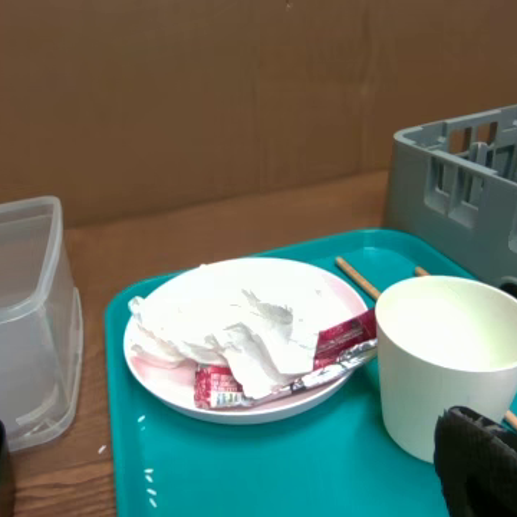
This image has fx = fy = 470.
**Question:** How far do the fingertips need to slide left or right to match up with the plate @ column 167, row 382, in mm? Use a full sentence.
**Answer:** I need to move sideways to line up with the plate @ column 167, row 382, and the move is 34 millimetres left.

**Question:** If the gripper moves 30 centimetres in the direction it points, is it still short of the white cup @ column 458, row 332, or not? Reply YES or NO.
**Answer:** NO

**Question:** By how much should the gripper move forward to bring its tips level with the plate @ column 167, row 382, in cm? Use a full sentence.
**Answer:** The approach-axis offset between the TCP and the plate @ column 167, row 382 is 18.8 centimetres.

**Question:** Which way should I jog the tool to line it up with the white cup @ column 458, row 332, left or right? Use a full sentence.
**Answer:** The white cup @ column 458, row 332 is positioned to the gripper's right.

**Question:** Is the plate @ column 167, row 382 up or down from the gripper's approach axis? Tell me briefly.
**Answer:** Move down.

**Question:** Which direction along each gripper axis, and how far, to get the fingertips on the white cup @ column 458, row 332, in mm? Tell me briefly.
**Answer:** You'd move 142 millimetres right, 84 millimetres down and 154 millimetres forward.

